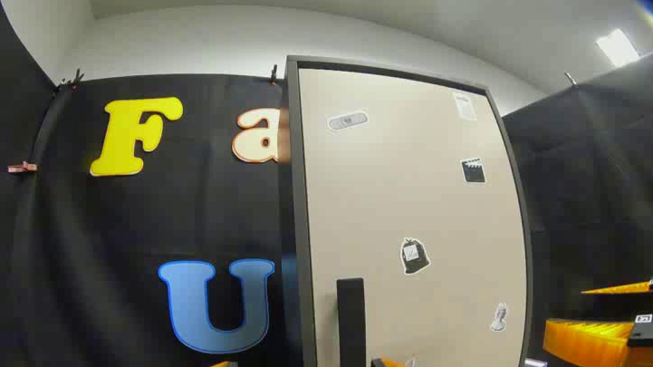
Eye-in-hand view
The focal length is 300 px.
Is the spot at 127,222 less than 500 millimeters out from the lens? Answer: Nope
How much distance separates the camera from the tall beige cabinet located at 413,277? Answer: Its depth is about 32.2 centimeters.
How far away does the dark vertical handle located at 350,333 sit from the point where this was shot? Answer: Close to 26.1 centimeters.
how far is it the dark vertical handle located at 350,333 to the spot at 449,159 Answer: I get 29.9 centimeters.
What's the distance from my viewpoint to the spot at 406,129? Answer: The camera is 40.1 centimeters from the spot at 406,129.
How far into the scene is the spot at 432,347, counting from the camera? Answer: Somewhere near 29.6 centimeters.
